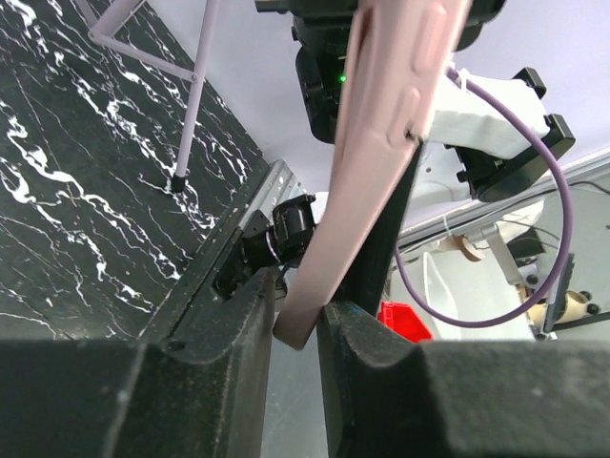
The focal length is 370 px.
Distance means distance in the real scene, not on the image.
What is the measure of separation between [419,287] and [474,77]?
921mm

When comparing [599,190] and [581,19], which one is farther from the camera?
[599,190]

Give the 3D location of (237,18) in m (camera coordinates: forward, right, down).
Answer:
(0.646, -0.105, -0.372)

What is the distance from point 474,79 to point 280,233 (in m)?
0.296

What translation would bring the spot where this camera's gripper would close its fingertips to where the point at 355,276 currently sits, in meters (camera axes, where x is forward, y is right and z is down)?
(-0.024, 0.021, -0.003)

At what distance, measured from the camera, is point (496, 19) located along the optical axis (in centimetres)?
57.5

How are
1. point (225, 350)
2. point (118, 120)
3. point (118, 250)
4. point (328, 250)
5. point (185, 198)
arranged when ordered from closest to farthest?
point (225, 350) → point (328, 250) → point (118, 250) → point (118, 120) → point (185, 198)

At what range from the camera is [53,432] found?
0.029 metres

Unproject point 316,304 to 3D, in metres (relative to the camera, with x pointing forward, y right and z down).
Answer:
(0.116, 0.006, 0.022)

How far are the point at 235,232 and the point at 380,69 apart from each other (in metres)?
0.530

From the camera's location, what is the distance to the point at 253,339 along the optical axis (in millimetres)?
94

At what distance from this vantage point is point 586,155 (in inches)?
26.55

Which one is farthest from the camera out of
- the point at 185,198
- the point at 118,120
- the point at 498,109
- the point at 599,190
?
the point at 599,190

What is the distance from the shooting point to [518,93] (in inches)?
13.74

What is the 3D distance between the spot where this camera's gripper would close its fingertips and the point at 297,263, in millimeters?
382

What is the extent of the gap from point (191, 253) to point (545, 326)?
1.992ft

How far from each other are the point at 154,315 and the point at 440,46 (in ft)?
1.368

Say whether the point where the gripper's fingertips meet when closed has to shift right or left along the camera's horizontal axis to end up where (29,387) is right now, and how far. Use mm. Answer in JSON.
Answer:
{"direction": "left", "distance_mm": 21}

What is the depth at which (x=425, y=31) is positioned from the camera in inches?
2.99

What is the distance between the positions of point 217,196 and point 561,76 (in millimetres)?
596

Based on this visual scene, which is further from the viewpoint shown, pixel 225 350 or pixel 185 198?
pixel 185 198

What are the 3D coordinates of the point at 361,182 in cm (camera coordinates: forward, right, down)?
(9.4, 1.6, -1.2)

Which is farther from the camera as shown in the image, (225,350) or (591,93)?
(591,93)

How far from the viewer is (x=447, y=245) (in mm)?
1516

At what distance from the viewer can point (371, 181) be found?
0.094 metres

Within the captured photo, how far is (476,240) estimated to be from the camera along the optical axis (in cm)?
78.2

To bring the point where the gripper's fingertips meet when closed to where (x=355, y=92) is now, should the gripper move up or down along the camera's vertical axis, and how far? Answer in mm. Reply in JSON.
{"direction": "up", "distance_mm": 52}
